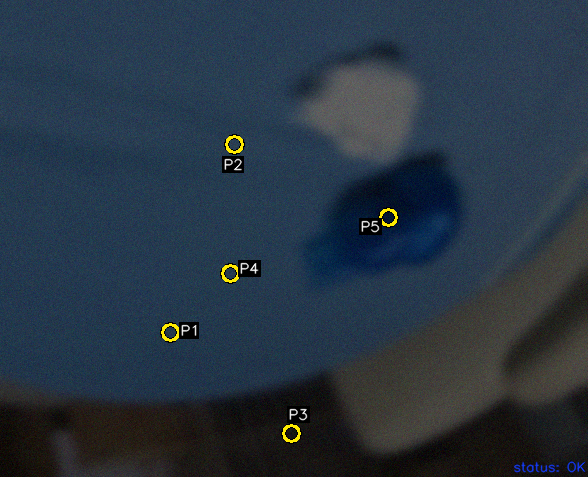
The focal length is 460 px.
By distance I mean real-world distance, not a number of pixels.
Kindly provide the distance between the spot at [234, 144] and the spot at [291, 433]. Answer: 208.3 cm.
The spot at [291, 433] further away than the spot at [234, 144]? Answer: Yep.
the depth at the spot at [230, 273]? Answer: 35.3 cm.
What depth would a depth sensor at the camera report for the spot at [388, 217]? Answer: 29.4 cm.
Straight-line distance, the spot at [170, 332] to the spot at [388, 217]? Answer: 22.5 cm.
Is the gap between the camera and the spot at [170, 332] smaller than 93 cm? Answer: Yep.
